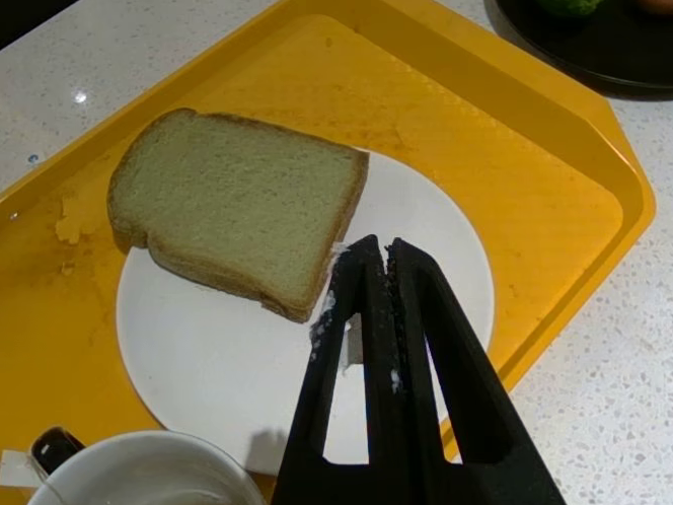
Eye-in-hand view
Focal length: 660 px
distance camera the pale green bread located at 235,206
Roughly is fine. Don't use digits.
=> three hundred seventy-eight millimetres
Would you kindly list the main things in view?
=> In view are a slice of bread, a plate, a tray, a cup or bowl, part of a dark dish, a speckled surface and the black gripper.
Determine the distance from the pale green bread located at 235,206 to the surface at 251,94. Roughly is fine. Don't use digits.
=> one hundred twenty millimetres
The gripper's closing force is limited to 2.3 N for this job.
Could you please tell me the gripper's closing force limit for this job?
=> 2.3 N
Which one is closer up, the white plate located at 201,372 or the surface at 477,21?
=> the white plate located at 201,372
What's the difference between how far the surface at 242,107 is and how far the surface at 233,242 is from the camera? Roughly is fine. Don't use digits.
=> ninety millimetres
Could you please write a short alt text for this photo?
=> A black gripper reaches over a white plate with a slice of bread on a yellow tray.
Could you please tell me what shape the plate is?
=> The plate is round.
